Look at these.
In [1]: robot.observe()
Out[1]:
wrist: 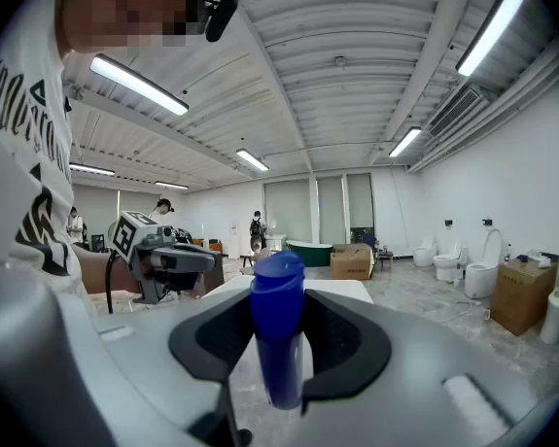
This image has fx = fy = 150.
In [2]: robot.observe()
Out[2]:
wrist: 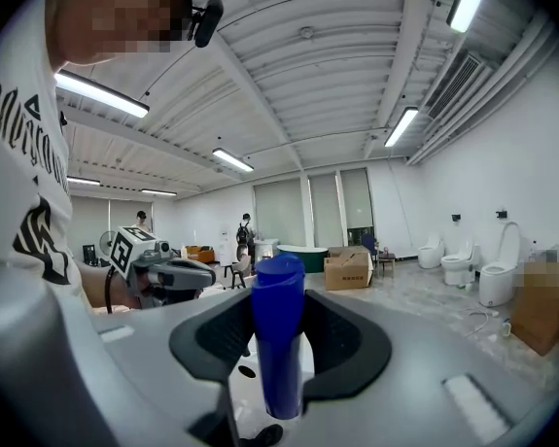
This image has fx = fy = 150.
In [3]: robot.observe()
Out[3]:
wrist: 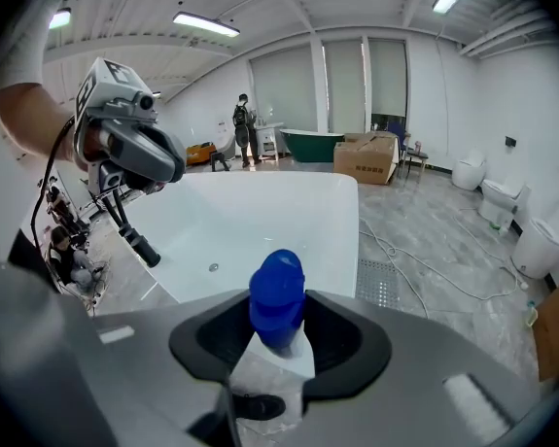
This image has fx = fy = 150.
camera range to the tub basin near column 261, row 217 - 0.92 metres
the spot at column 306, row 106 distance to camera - 2.70 metres
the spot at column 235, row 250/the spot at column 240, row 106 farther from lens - The spot at column 240, row 106
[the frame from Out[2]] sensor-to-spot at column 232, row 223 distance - 4.78 metres
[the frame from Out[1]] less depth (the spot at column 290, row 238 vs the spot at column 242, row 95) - The spot at column 242, row 95
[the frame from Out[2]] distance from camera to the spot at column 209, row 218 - 5.11 metres
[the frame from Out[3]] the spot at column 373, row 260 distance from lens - 0.89 metres
